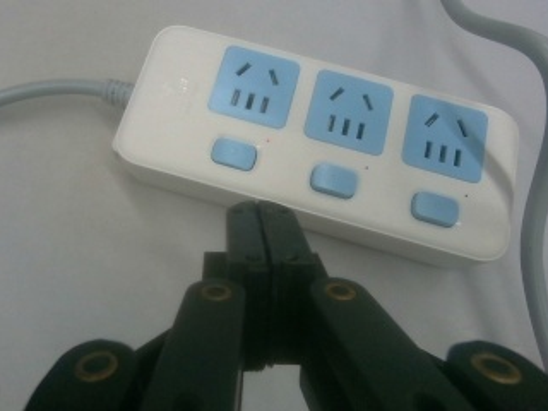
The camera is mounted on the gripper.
<question>What gripper opening do I need for the blue switch at pixel (x=434, y=208)?</question>
<answer>12 mm</answer>
<question>longest dimension the blue switch at pixel (x=434, y=208)</question>
<answer>19 mm</answer>
<question>how far away is the blue switch at pixel (x=434, y=208) from the white power strip at pixel (x=261, y=124)</question>
<answer>77 mm</answer>
